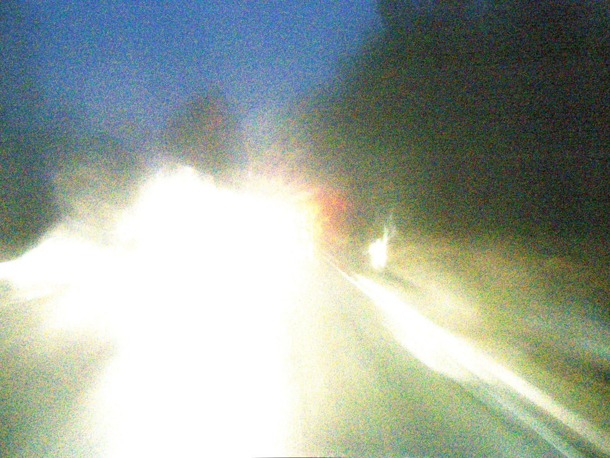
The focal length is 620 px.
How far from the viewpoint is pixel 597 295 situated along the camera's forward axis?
509 inches

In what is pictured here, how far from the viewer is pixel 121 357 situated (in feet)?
22.3

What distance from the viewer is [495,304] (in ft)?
36.5

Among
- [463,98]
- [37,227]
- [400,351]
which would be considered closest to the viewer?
[400,351]

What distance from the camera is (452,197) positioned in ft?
86.7

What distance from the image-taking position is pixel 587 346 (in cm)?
748

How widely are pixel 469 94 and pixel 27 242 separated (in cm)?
1684

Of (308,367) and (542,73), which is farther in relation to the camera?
(542,73)

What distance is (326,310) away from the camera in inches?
420

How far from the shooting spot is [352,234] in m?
19.4

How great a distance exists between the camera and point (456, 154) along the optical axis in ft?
85.1

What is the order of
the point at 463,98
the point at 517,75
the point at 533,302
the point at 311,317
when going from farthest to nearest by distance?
the point at 463,98 → the point at 517,75 → the point at 533,302 → the point at 311,317

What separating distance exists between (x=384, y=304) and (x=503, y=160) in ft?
44.1

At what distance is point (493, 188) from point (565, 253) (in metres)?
5.03

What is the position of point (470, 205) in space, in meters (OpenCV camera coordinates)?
(6.39, -0.85, 23.81)

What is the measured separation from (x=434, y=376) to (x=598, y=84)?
12.5 meters

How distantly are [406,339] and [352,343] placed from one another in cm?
76

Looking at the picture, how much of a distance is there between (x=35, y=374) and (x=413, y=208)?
30901 mm

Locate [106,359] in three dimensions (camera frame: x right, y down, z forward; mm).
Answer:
(-2186, 1368, 6777)

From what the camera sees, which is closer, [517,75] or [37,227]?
[37,227]

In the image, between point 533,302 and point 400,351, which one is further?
point 533,302

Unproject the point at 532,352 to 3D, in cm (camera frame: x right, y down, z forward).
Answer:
(233, 121, 634)

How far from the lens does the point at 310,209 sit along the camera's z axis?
31084mm
